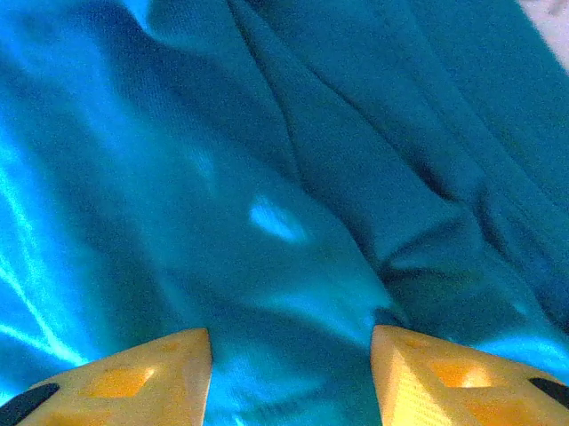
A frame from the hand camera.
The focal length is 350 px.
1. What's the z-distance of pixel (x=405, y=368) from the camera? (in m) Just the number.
0.070
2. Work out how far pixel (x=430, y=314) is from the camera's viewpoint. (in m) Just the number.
0.089
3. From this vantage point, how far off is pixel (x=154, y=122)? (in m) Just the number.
0.080
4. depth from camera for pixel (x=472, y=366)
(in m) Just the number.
0.071
